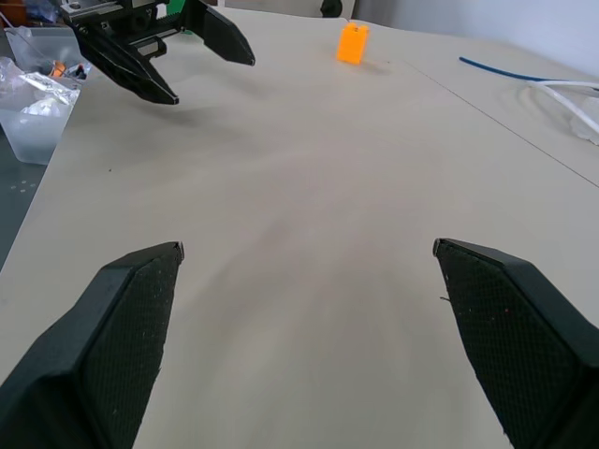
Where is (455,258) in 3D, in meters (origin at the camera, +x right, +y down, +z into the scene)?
(0.040, 0.009, 0.093)

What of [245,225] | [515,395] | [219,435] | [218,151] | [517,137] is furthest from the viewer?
[517,137]

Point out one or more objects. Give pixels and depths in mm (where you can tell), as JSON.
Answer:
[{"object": "clear plastic box", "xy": [33, 104]}, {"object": "orange-yellow cube", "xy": [353, 44], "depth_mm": 471}]

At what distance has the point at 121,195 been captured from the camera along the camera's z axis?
8.07 inches

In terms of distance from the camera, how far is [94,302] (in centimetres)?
6.5

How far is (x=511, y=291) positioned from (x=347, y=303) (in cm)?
9.7

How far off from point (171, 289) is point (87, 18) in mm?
231

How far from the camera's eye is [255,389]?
0.128m

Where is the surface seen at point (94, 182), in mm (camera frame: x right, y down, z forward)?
(-116, -23, 211)

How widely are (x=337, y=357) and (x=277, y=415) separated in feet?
0.105

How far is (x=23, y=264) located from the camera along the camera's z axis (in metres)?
0.161

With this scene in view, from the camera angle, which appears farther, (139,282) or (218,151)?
(218,151)

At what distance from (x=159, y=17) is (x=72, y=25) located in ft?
0.263

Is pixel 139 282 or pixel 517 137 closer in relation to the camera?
pixel 139 282

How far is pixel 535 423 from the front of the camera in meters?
0.063

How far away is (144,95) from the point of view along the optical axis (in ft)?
0.841

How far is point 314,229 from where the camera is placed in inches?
7.95

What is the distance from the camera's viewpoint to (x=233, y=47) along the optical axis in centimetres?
29.2
